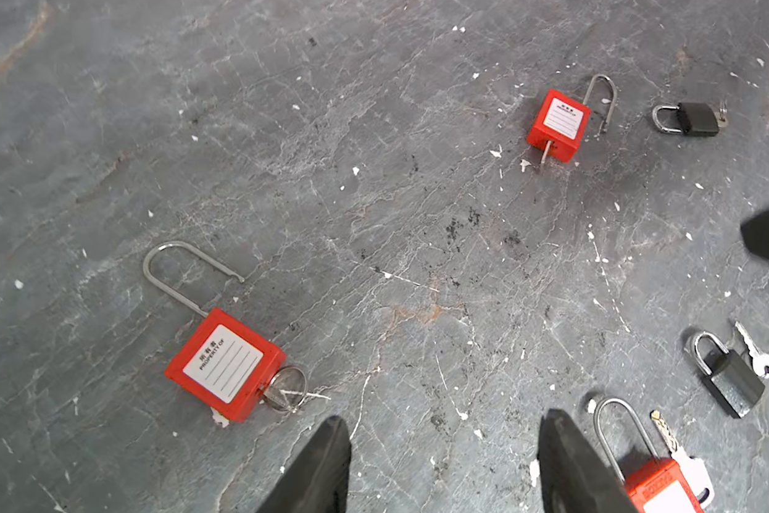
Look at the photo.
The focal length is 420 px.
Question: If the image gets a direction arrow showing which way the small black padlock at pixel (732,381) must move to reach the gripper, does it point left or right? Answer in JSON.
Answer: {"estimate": "left"}

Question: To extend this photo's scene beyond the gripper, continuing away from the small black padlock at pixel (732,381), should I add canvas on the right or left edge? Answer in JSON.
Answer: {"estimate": "left"}

